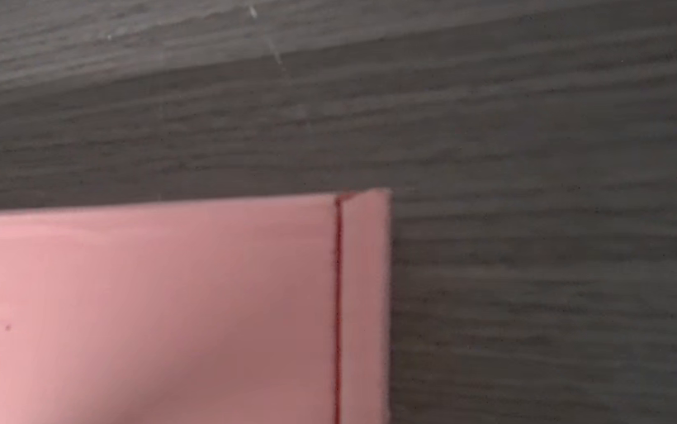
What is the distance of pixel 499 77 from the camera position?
0.419 ft

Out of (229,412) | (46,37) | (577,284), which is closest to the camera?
(229,412)

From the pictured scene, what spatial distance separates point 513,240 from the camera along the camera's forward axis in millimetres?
123

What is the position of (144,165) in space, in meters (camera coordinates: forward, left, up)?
(0.140, 0.051, 0.012)

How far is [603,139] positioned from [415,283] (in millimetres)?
42

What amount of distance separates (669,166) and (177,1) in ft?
0.364

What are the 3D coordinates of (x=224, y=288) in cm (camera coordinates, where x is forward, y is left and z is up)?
(8.2, 1.7, -1.1)

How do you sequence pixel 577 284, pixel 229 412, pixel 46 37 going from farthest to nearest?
pixel 46 37, pixel 577 284, pixel 229 412

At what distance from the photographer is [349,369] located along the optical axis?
7.8 centimetres

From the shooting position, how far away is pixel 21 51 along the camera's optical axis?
15.3 cm

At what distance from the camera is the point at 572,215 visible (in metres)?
0.122

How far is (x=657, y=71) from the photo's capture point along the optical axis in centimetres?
12.3

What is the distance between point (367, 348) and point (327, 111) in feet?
0.220

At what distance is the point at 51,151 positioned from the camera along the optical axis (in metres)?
0.146

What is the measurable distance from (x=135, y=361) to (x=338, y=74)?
0.078m

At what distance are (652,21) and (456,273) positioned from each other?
0.054 metres

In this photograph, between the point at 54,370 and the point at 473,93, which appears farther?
the point at 473,93

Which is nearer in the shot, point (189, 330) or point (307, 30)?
point (189, 330)

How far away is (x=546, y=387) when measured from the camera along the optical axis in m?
0.119

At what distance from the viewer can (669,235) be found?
4.68 inches

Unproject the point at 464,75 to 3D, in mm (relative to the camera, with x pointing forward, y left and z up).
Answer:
(129, -24, 25)

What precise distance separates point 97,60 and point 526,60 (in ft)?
0.342

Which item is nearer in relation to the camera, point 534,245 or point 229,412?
point 229,412
